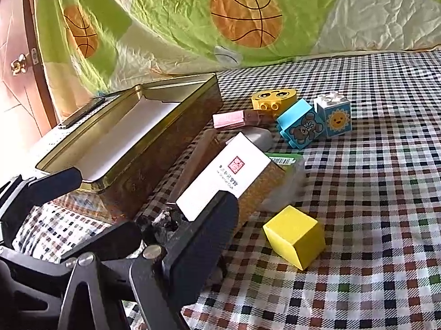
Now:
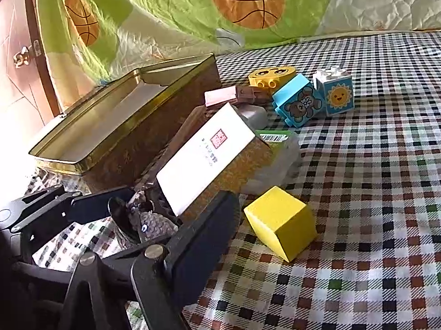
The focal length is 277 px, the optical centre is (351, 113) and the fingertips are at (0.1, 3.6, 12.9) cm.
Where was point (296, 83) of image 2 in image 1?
[299, 108]
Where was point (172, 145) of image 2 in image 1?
[188, 168]
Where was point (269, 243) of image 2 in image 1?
[285, 255]
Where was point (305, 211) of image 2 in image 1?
[317, 226]
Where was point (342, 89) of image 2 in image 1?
[341, 113]
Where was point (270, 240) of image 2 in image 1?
[287, 252]
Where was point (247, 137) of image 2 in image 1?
[264, 162]
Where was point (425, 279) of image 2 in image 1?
[419, 281]
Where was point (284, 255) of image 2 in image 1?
[299, 264]
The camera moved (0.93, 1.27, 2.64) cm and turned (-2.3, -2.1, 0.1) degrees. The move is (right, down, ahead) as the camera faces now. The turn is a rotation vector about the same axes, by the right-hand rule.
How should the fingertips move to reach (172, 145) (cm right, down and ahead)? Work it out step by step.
Match in image 1: (188, 168)
Lens distortion: too large to triangulate
Estimated depth ≈ 19.0 cm
Right of the camera ≈ -14.6 cm
Down from the camera ≈ 2.6 cm
Offset = (right, down, depth) - fingertips = (-14.6, 2.6, 19.0) - (0.1, 3.6, 12.9) = (-14.7, -1.0, 6.1) cm
Between the fingers? no
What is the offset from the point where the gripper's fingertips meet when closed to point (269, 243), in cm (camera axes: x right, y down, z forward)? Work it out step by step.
Match in image 1: (285, 255)
Lens distortion: large, but it mostly cancels out here
With the camera's turn undone = (285, 255) rotated by (2.3, 2.1, -0.1) degrees = (297, 240)
Disparity in x = 297 - 269 = 28 px
Pixels from centre = 297 - 351 = -54 px
Depth = (focal length · move right - pixels from centre · move ahead) / disparity = (277 · 0.93 - (-54) · 2.64) / 28 = (257.61 - (-142.56)) / 28 = 400.17 / 28 = 14.3 cm
Right of the camera ≈ -4.8 cm
Down from the camera ≈ 7.6 cm
Offset = (right, down, depth) - fingertips = (-4.8, 7.6, 14.3) - (0.1, 3.6, 12.9) = (-4.9, 4.0, 1.4) cm
Between the fingers? no
